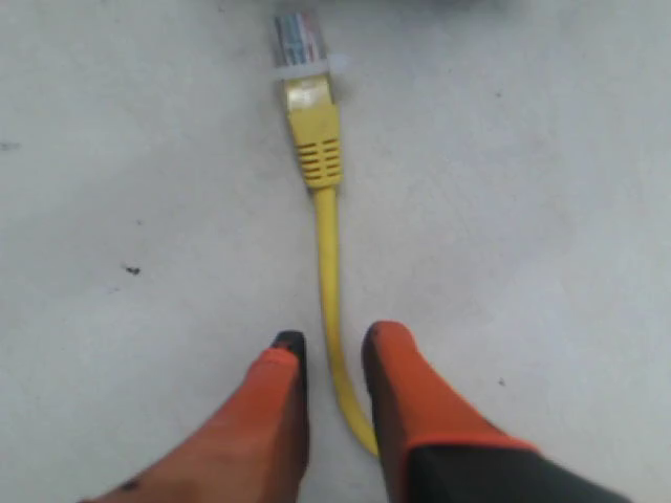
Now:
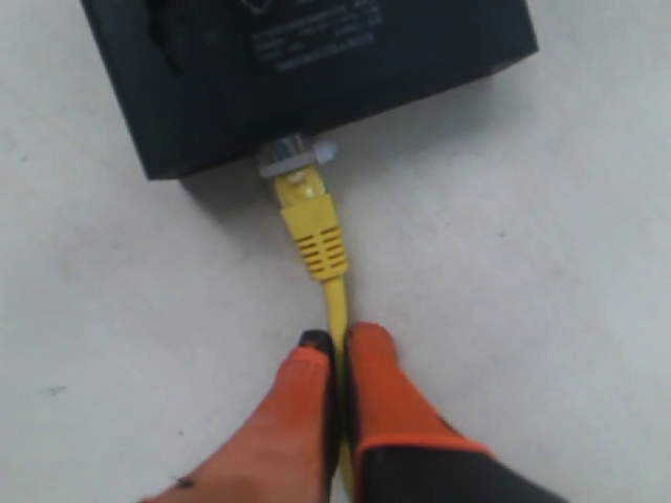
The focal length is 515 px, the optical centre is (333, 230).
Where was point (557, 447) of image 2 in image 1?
[492, 311]
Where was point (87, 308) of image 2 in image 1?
[60, 61]
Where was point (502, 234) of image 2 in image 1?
[499, 95]
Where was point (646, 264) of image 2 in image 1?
[613, 158]
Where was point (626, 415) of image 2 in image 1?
[558, 294]
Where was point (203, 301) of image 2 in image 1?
[190, 87]
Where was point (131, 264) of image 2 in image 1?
[118, 24]
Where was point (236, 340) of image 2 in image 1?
[216, 137]
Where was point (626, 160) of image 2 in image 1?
[625, 53]
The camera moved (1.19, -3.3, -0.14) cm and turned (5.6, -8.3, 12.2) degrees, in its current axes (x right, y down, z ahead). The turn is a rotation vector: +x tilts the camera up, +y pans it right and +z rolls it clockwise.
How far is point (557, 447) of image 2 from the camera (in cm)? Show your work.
Match in image 1: (492, 311)
Lens distortion: small
Corrected for the turn = (492, 311) rotated by (-5.6, 8.3, -12.2) degrees = (602, 323)
Parallax in y = 323 − 447 = -124 px
Pixels from centre = 323 − 230 = 93 px
Depth = (focal length × move down − pixels from centre × move ahead) ÷ parallax = (515 × (-3.3) − 93 × (-0.14)) ÷ (-124) = (-1699.5 − (-13.02)) ÷ (-124) = -1686.48 ÷ (-124) = 13.6 cm
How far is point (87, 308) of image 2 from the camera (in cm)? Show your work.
Match in image 1: (60, 61)
Lens distortion: small
Corrected for the turn = (60, 61) rotated by (-5.6, 8.3, -12.2) degrees = (132, 172)
Parallax in y = 172 − 308 = -136 px
Pixels from centre = 172 − 230 = -58 px
Depth = (focal length × move down − pixels from centre × move ahead) ÷ parallax = (515 × (-3.3) − (-58) × (-0.14)) ÷ (-136) = (-1699.5 − 8.12) ÷ (-136) = -1707.62 ÷ (-136) = 12.6 cm
